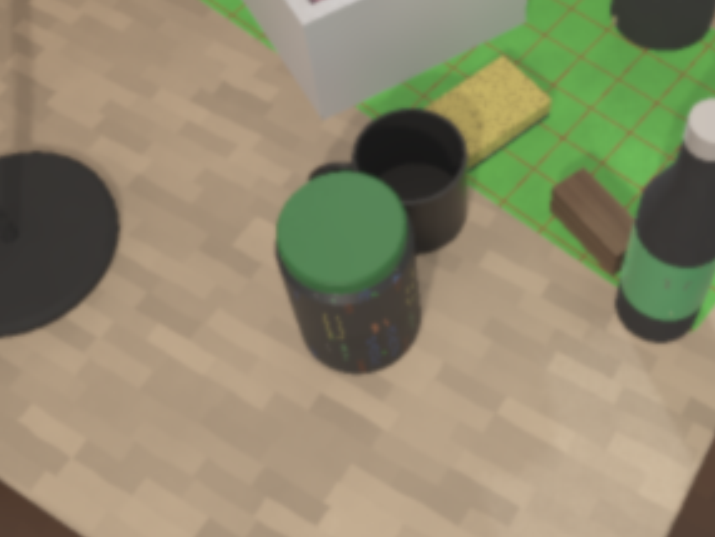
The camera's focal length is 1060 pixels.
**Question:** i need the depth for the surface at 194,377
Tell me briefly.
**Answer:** In this image, the depth of the surface at 194,377 is roughly 0.778 meters.

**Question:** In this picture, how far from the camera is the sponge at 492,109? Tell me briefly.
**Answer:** The camera sees the sponge at 492,109 at a depth of 0.835 meters.

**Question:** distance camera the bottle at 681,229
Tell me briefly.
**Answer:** Relative to the camera, the bottle at 681,229 sits at a depth of 0.624 meters.

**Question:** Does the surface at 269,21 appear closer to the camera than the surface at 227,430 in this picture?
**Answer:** nope

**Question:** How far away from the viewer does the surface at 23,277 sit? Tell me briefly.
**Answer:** The camera sees the surface at 23,277 at a depth of 0.811 meters.

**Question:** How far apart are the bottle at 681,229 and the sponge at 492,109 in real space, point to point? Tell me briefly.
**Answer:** Measured in 3D, the distance from the bottle at 681,229 to the sponge at 492,109 is 0.250 meters.

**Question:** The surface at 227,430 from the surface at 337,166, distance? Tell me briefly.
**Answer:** The straight-line distance between the surface at 227,430 and the surface at 337,166 is 0.202 meters.

